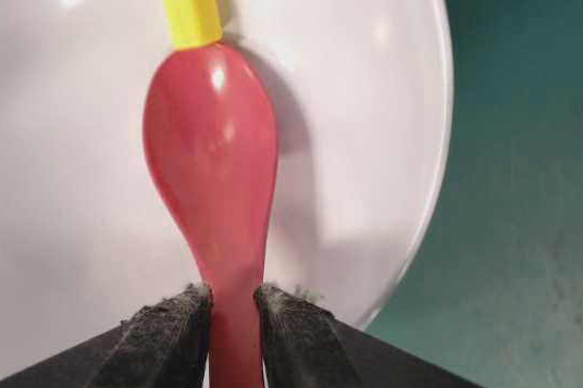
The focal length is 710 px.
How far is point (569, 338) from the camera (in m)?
0.224
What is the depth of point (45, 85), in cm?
20.1
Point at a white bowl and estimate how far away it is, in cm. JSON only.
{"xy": [40, 236], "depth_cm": 20.4}
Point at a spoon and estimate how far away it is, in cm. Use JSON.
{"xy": [210, 125], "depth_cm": 18.8}
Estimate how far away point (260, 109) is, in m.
0.185
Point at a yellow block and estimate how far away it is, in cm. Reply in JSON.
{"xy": [193, 19], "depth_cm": 18.7}
